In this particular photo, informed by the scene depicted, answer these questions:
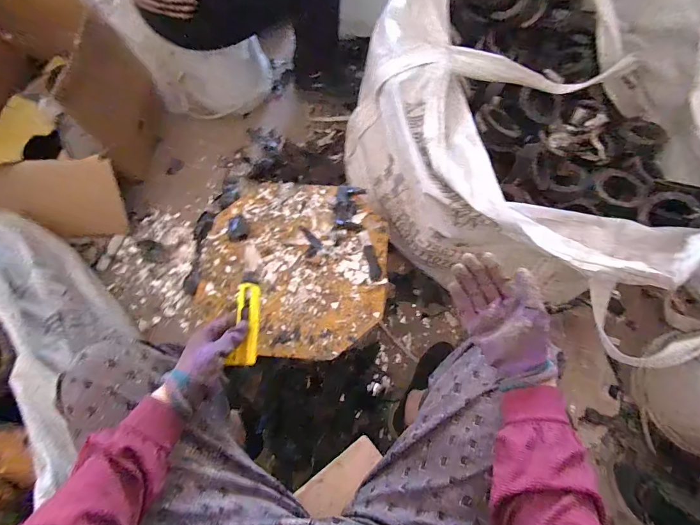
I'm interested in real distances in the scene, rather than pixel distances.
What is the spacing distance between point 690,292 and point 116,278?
157.4 centimetres

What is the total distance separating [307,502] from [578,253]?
60.3 cm

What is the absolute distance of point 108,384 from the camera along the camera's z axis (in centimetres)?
48.0

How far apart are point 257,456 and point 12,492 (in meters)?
0.414

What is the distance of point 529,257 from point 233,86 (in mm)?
1016

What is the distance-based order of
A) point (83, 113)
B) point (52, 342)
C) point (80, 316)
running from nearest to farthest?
point (52, 342) → point (80, 316) → point (83, 113)

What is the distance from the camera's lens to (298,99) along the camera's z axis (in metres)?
1.185

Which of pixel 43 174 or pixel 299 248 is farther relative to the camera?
pixel 43 174

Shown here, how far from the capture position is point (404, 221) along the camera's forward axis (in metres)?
0.826

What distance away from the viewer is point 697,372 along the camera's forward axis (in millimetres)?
691

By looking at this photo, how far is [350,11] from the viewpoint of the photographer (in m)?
1.204

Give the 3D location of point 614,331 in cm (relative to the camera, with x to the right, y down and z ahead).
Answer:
(68.9, 18.1, 89.2)

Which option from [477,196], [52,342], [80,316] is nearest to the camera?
[477,196]

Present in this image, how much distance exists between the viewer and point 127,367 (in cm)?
50.0

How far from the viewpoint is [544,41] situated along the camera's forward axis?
1.019m

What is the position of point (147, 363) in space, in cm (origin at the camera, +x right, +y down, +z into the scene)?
(-27.6, 13.9, 51.5)

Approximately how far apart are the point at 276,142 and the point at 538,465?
1.087m

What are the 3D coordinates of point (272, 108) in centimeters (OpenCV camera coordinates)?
(-25.2, -50.8, 120.9)

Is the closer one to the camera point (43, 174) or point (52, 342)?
point (52, 342)

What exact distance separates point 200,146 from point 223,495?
3.283 ft

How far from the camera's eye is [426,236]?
0.795 meters

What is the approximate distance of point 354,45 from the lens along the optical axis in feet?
4.000
